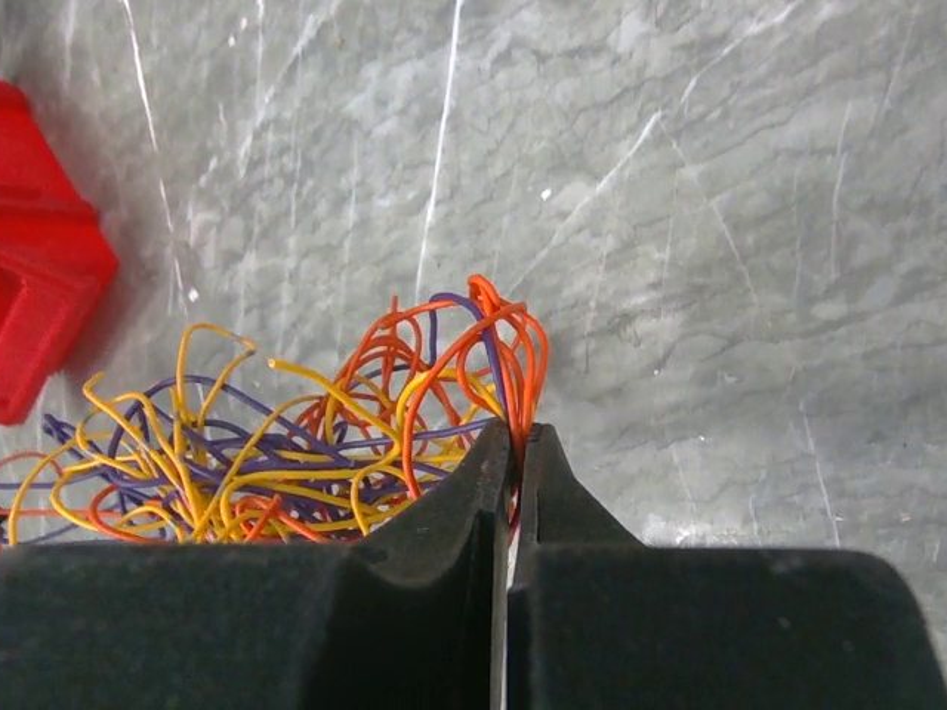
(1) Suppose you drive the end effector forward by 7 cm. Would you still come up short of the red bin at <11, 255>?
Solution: Yep
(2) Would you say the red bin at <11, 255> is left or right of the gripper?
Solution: Left
